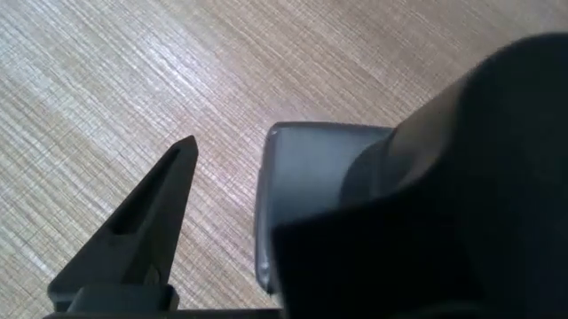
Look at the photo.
Q1. From this vantage point, how far off is the surface at (384,19)? I need it in centimetres. Just the number.
A1. 19

Q2. What's the camera's distance to the surface at (47,83)? I need it in centimetres. Just the number.
A2. 15

Q3. In this photo, does the surface at (301,98) lie less than 8 cm from the point the shot was taken from? Yes or no?
A3. No

